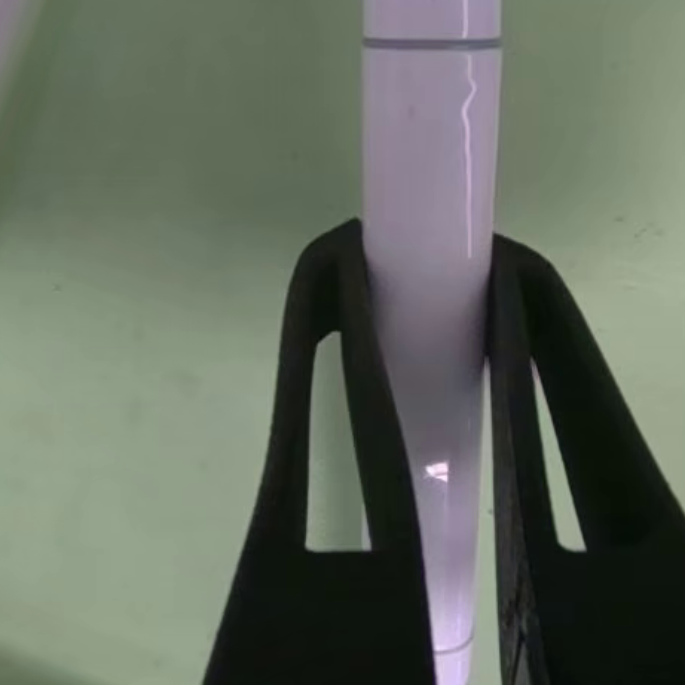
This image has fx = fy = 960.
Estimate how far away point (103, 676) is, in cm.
17.7
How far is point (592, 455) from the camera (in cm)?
10.9
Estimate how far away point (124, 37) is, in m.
0.145
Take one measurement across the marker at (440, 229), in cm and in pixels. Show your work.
Actual span ≈ 1.9 cm
Edges: (363, 229), (492, 229)
Apparent span = 492 − 363 = 129 px
